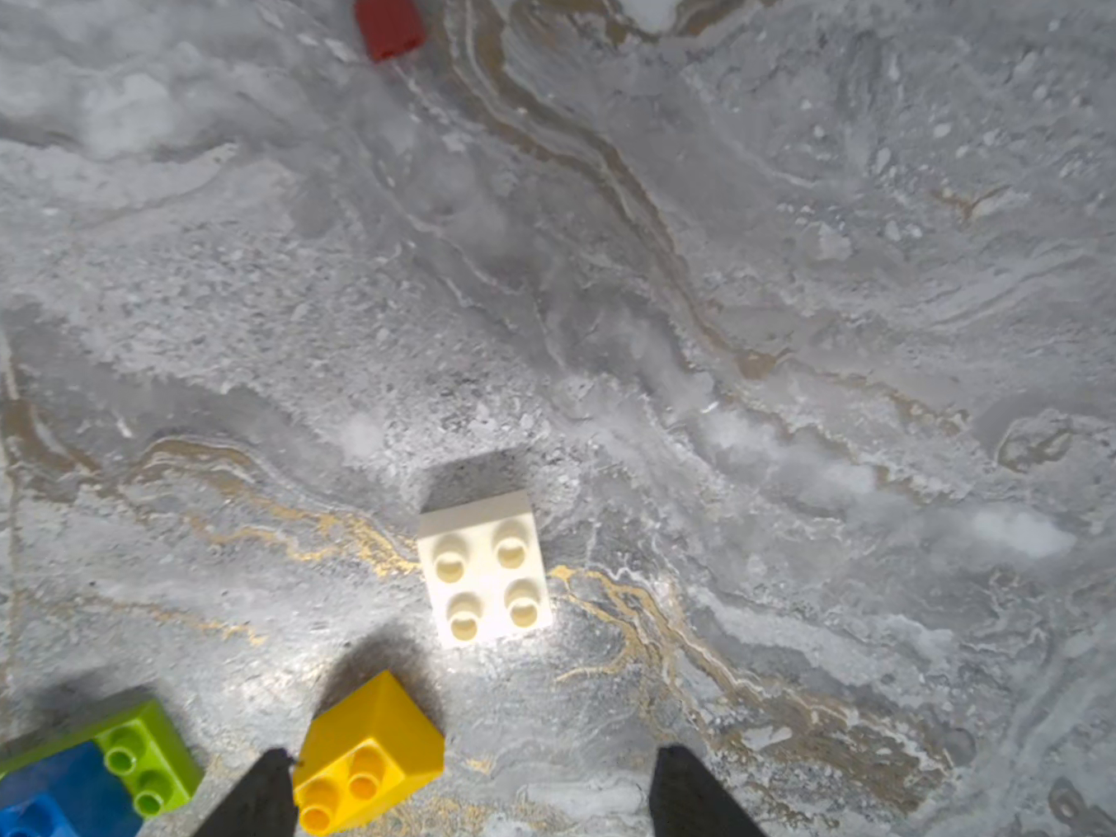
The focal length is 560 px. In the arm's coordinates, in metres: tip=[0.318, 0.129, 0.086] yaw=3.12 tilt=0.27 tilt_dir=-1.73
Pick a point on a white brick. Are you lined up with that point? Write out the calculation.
White brick: pixel (484, 568)
Spot straight below the gripper: (476, 628)
Gap right in the image ≈ 0.003 m
Gap up in the image ≈ 0.014 m
Image right, in the arm's axes = (cos(yaw), sin(yaw)) = (cos(3.12), sin(3.12)) = (-1.000, 0.022)
Image up, in the arm's axes = (-sin(yaw), cos(yaw)) = (-0.022, -1.000)
Move = gap right × image right + gap up × image up = 0.003 × (-1.000, 0.022) + 0.014 × (-0.022, -1.000) = (-0.003, -0.014) m
Target = tip + move = (0.318, 0.129) + (-0.003, -0.014) = (0.315, 0.115) m
Length of the move = √((-0.003)² + (-0.014)²) = 0.014 m
Lined up (within 0.02 m)? 0.014 < 0.02, so yes
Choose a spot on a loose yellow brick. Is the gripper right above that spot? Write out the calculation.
Loose yellow brick: pixel (369, 758)
Spot straight below the gripper: (476, 628)
Gap right in the image ≈ -0.028 m
Gap up in the image ≈ -0.034 m
Image right, in the arm's axes = (cos(yaw), sin(yaw)) = (cos(3.12), sin(3.12)) = (-1.000, 0.022)
Image up, in the arm's axes = (-sin(yaw), cos(yaw)) = (-0.022, -1.000)
Move = gap right × image right + gap up × image up = -0.028 × (-1.000, 0.022) + (-0.034) × (-0.022, -1.000) = (0.029, 0.033) m
Target = tip + move = (0.318, 0.129) + (0.029, 0.033) = (0.347, 0.162) m
Length of the move = √(0.029² + 0.033²) = 0.044 m
Lined up (within 0.02 m)? 0.044 ≥ 0.02, so no
